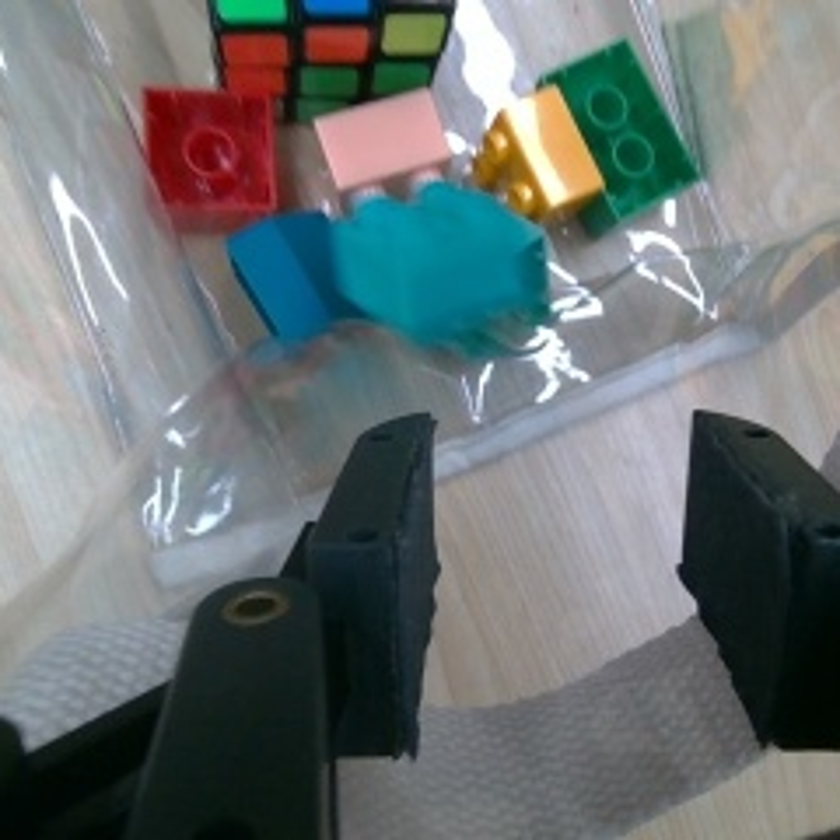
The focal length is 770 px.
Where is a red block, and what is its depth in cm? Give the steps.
Location: (208, 127)
Edges: (210, 92), (210, 229)
Span in pixels = 229 - 92 = 137 px
Real span: about 3.4 cm
Depth = focal length * real span / span in pixels = 770 * 3.4 / 137 = 19.1 cm
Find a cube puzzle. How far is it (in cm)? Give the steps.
Location: (323, 54)
Edges: (218, 61), (435, 61)
Span in pixels = 435 - 218 = 217 px
Real span: about 5.2 cm
Depth = focal length * real span / span in pixels = 770 * 5.2 / 217 = 18.5 cm
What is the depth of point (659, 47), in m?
0.25
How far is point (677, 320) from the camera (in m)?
0.25
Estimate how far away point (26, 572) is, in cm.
20.0
